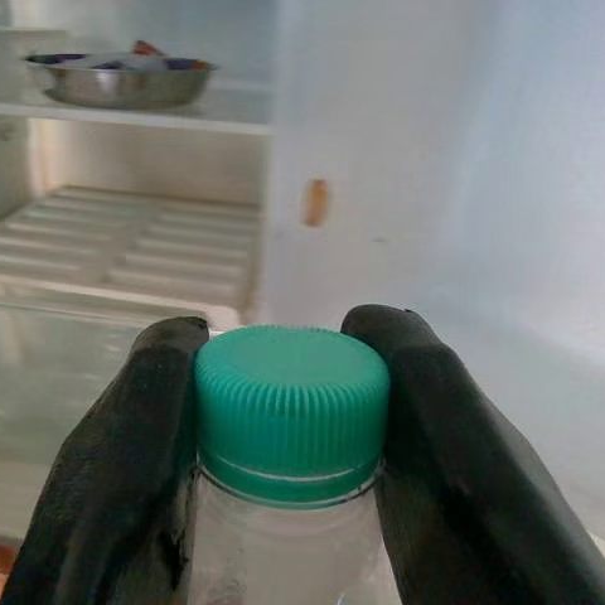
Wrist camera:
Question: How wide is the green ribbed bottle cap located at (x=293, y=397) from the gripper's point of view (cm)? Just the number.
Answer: 2.7

